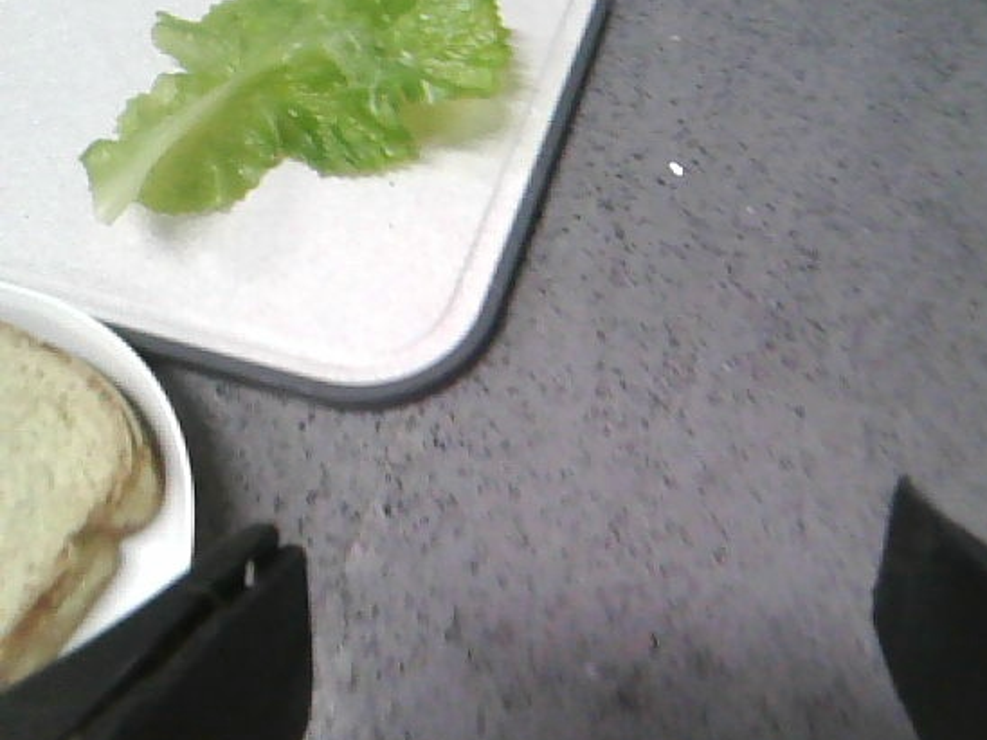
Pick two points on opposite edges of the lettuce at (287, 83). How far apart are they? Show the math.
Actual size ≈ 14.0 cm
Edges: (117, 125), (507, 29)
Apparent size = √((507 - 117)² + (125 - 29)²) = 402 px
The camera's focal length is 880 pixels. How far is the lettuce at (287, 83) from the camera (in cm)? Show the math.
Distance from the camera = focal length × actual size / apparent size = 880 × 14.0 / 402 = 30.6 cm
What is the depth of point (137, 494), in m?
0.24
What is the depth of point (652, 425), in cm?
27.9
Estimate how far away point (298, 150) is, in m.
0.32
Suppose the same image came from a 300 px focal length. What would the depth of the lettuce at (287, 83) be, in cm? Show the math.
Distance from the camera = focal length × actual size / apparent size = 300 × 14.0 / 402 = 10.4 cm
